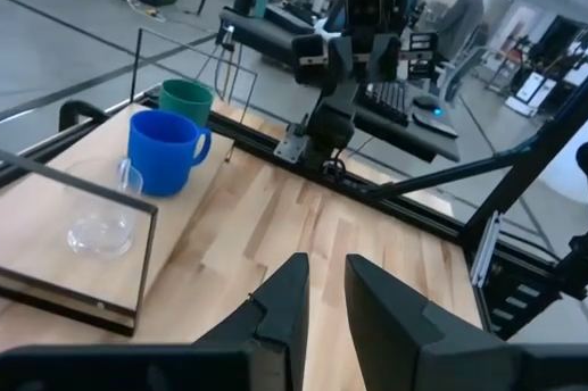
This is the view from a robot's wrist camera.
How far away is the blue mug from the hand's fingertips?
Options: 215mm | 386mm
386mm
